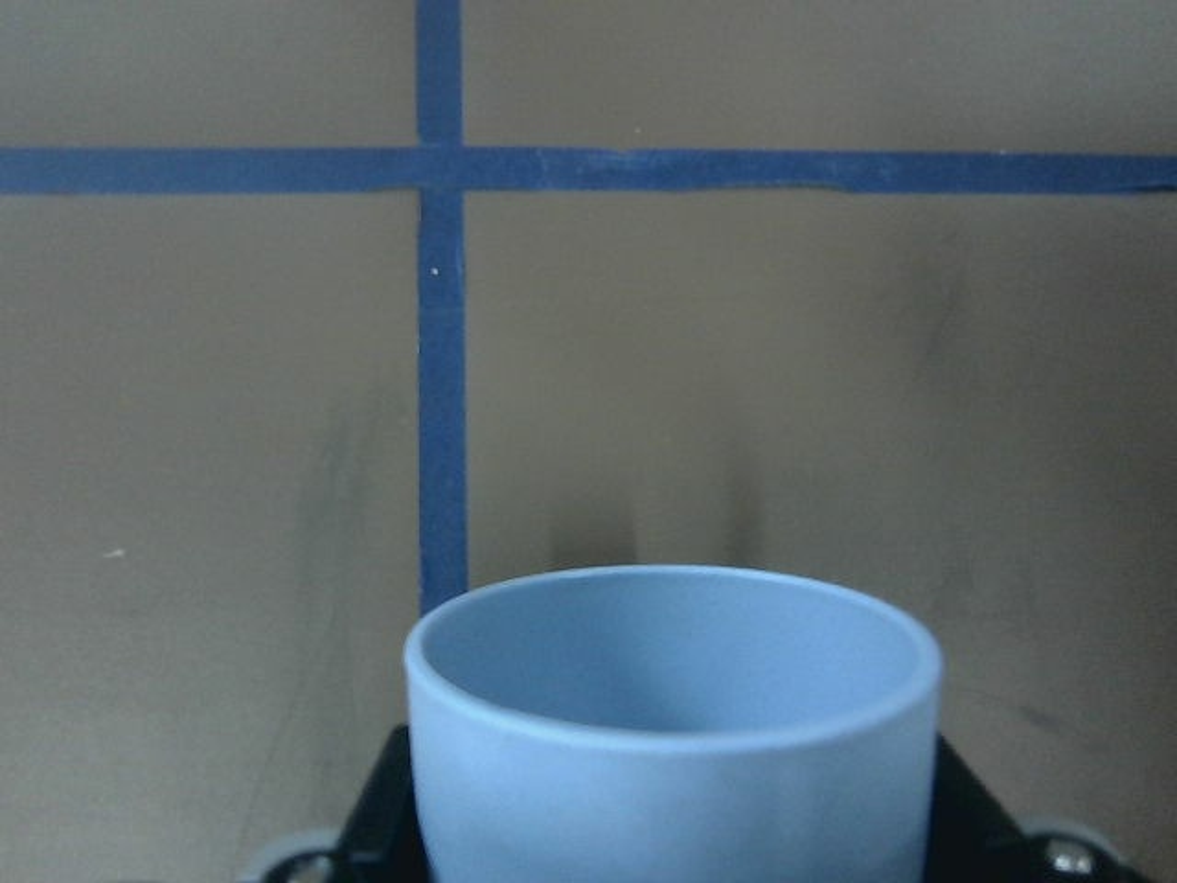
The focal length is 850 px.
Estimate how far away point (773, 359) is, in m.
0.19
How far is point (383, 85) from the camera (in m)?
0.19
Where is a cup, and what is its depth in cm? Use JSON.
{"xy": [749, 676], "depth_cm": 17.8}
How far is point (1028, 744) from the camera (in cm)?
18.8
